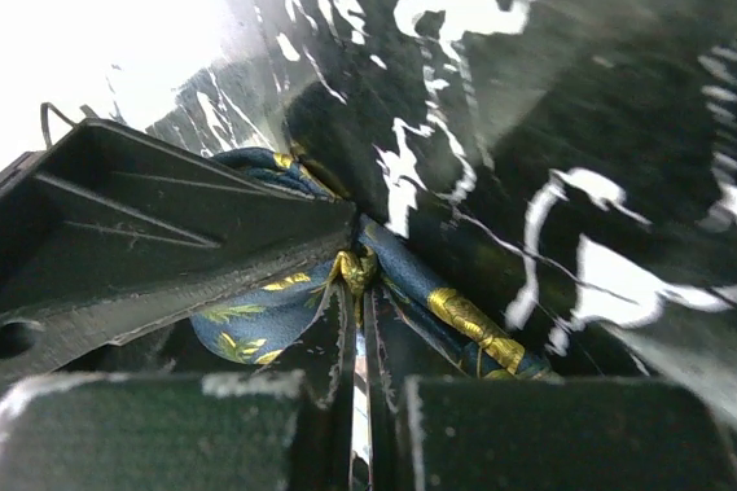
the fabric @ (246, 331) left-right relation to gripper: left
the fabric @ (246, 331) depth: 6 inches
